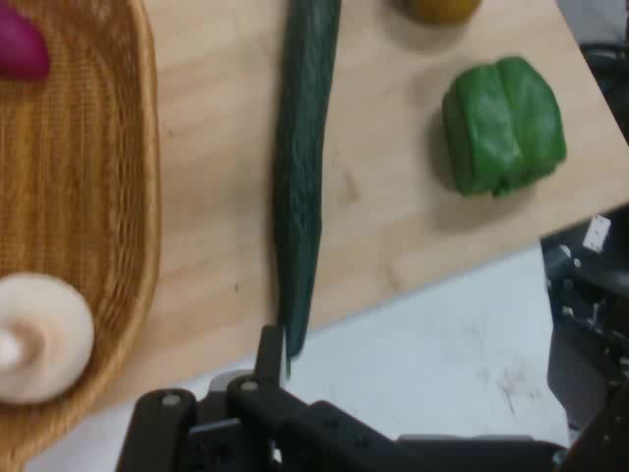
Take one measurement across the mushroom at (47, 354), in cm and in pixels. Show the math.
True size ≈ 7.6 cm
Edges: (47, 275), (47, 401)
Apparent size = 401 − 275 = 126 px
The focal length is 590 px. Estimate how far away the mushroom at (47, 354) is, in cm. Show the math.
Depth = focal length × true size / apparent size = 590 × 7.6 / 126 = 35.6 cm
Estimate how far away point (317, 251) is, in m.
0.399
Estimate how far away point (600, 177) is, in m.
0.419
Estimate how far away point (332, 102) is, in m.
0.435
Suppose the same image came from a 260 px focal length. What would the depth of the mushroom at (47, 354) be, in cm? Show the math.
Depth = focal length × true size / apparent size = 260 × 7.6 / 126 = 15.7 cm
